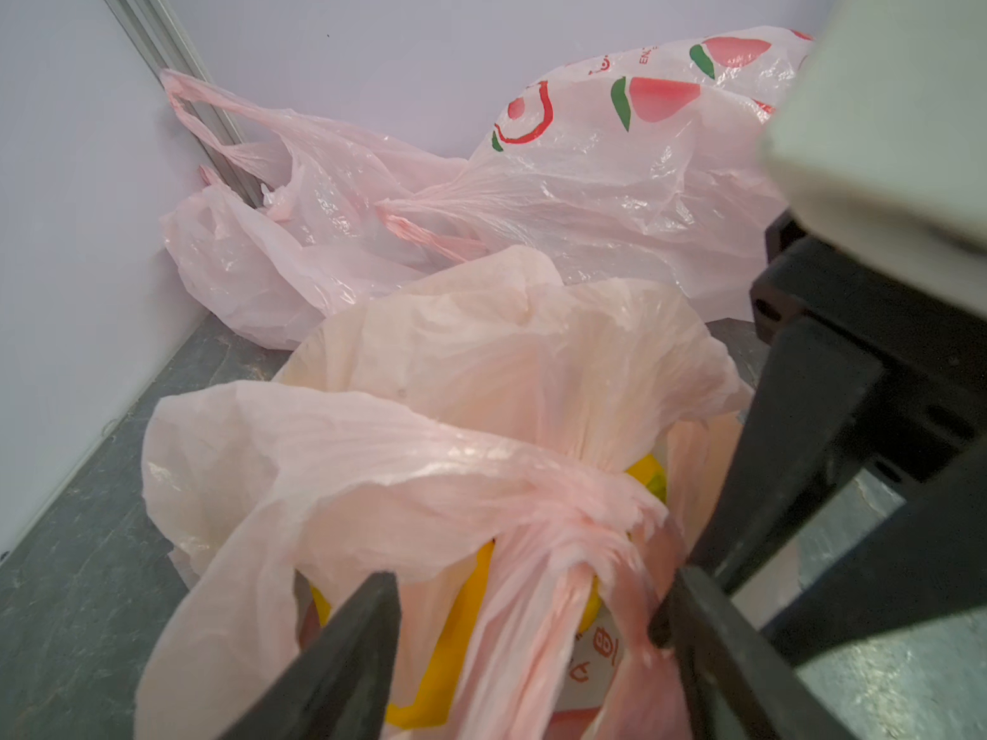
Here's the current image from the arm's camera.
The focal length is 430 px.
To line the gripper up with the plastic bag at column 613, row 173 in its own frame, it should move 0.066 m to the right and 0.056 m up.
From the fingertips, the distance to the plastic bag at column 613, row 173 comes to 0.300 m.
